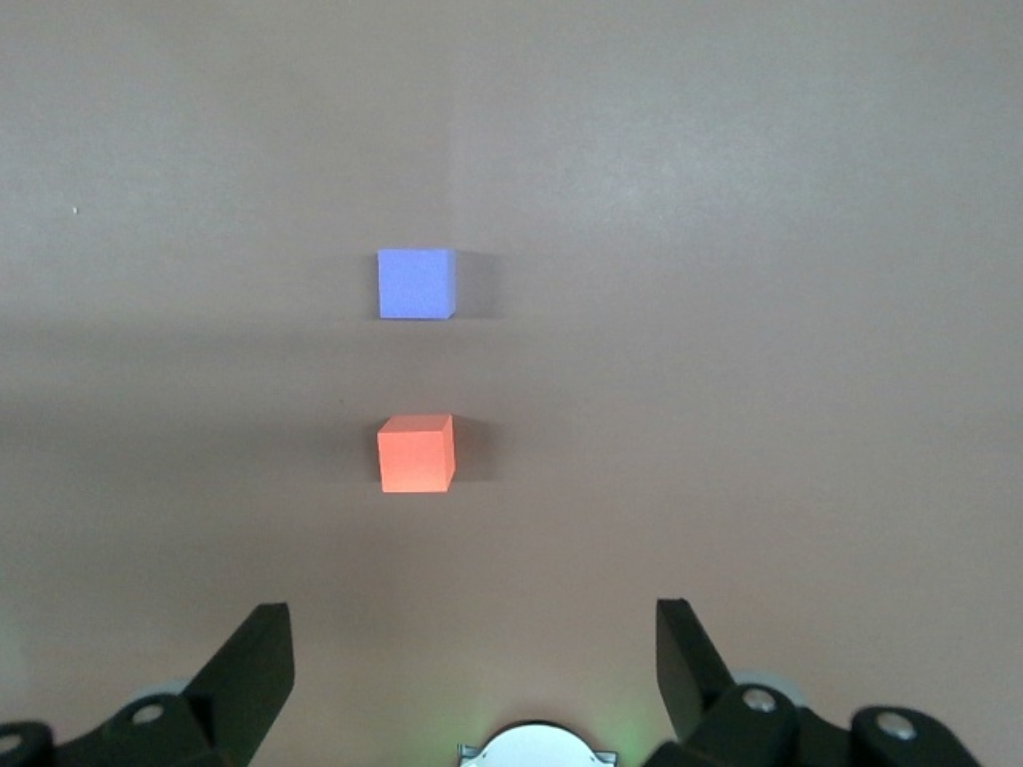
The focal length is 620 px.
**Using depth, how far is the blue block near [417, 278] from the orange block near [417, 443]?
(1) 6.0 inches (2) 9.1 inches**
(1)

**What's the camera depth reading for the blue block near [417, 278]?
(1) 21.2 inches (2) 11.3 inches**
(1)

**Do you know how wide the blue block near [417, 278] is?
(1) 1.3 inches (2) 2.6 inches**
(2)

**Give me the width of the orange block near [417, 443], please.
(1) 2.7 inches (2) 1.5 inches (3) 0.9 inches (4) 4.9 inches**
(1)

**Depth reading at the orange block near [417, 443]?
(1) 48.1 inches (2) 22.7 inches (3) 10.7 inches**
(2)

